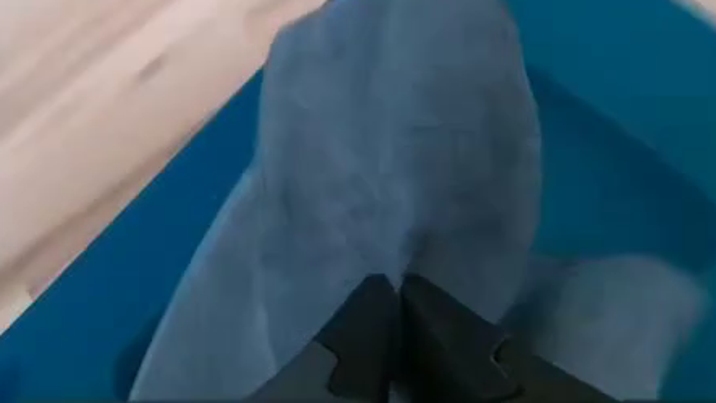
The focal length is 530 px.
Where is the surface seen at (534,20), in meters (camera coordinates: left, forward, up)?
(-0.076, 0.227, 0.078)

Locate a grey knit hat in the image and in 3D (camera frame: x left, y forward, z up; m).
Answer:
(393, 141), at (-0.009, 0.128, 0.014)

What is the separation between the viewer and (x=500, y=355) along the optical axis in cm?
6.9

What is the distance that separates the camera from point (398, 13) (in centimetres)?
13.7

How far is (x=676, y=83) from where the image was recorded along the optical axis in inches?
7.99

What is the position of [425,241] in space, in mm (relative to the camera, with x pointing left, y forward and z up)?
(-16, 122, -9)

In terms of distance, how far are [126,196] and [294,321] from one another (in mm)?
146

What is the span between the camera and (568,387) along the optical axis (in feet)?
0.199

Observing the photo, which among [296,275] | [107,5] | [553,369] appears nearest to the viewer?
[553,369]

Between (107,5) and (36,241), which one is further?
(107,5)

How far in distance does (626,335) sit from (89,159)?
234mm

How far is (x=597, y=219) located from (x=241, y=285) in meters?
0.166

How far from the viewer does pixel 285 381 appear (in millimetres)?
64

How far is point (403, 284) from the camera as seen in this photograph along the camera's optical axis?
0.328 ft

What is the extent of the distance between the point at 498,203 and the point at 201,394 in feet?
0.307

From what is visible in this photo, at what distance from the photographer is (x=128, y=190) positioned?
0.790 feet

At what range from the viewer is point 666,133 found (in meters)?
0.218

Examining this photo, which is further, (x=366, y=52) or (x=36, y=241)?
(x=36, y=241)
